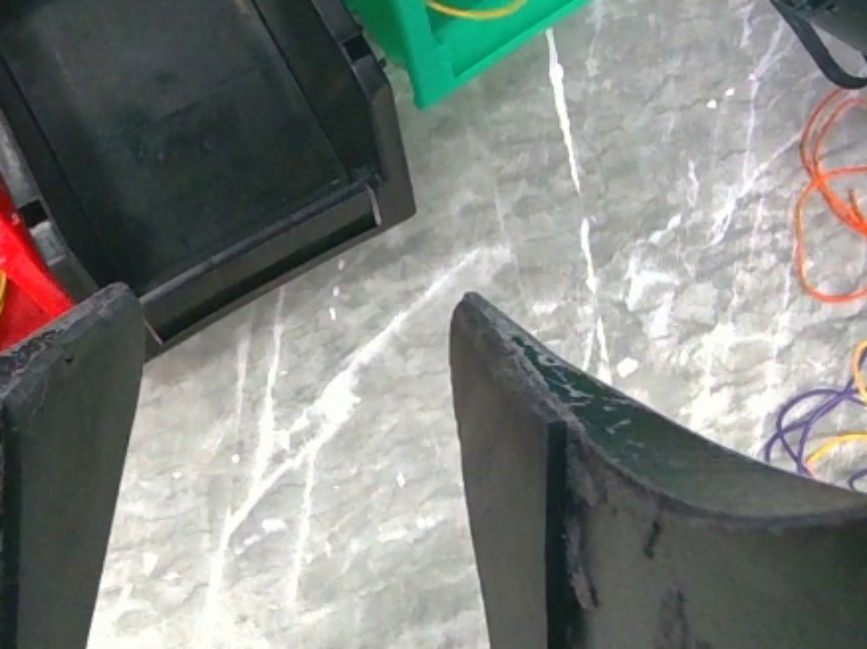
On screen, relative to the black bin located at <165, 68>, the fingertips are lower.
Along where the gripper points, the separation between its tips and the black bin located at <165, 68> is 17.8cm.
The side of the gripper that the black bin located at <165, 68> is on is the left.
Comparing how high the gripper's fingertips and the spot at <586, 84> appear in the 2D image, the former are lower.
